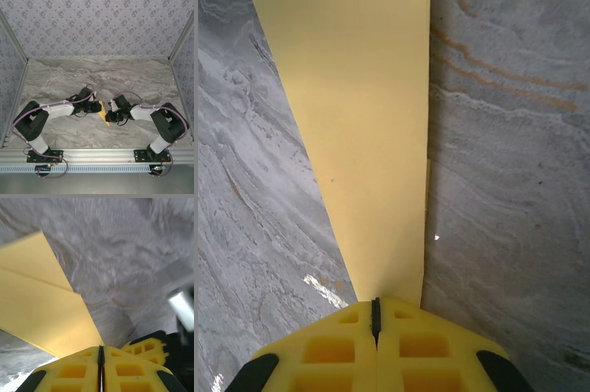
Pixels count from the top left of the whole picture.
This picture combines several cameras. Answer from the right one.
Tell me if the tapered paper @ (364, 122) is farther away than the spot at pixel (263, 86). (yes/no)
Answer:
no
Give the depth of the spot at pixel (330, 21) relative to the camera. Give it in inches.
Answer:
~3.3 in
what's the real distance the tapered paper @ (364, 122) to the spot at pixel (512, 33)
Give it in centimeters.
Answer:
~4.0 cm
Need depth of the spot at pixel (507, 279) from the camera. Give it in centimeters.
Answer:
~7.3 cm
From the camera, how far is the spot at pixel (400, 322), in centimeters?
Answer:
~7.5 cm
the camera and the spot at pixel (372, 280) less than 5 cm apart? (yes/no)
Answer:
no
